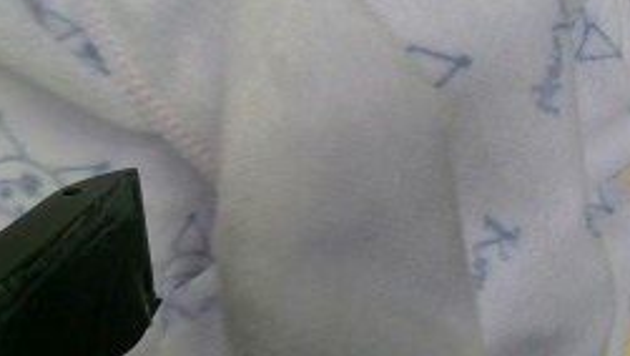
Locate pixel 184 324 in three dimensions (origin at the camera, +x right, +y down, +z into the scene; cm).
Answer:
(-2.9, 3.3, 12.6)

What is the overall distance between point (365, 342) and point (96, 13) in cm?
7.1

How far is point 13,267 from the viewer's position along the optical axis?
64 mm

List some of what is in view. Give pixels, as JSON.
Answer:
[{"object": "cloth", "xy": [330, 191]}]

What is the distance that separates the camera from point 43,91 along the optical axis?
0.111m

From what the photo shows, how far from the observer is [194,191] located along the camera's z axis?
0.126m

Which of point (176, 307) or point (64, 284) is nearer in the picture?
point (64, 284)

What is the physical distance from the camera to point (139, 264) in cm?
9.0

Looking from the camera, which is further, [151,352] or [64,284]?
[151,352]

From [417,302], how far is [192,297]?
0.194 feet

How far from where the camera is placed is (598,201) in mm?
161

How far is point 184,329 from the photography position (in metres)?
0.126

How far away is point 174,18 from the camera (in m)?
0.094

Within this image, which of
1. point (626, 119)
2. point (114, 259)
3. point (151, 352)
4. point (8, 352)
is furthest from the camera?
point (626, 119)

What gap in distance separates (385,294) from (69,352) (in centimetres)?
4.5

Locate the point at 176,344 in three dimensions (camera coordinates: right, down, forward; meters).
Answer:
(-0.031, 0.038, 0.125)

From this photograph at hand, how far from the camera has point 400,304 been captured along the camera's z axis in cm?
8.7
